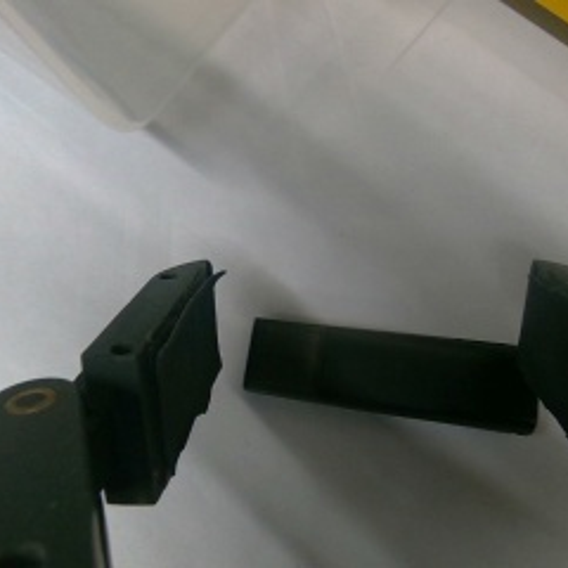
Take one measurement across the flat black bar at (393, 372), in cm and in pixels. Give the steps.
True span ≈ 1.6 cm
Endpoints: (388, 412), (399, 335)
Apparent span = √((399 − 388)² + (412 − 335)²) = 78 px
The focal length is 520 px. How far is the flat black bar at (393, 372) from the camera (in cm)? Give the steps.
Depth = focal length × true span / apparent span = 520 × 1.6 / 78 = 10.7 cm
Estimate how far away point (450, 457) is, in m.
0.112
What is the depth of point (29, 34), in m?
0.135
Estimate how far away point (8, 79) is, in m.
0.132
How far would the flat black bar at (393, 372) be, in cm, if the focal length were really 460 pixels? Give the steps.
Depth = focal length × true span / apparent span = 460 × 1.6 / 78 = 9.4 cm
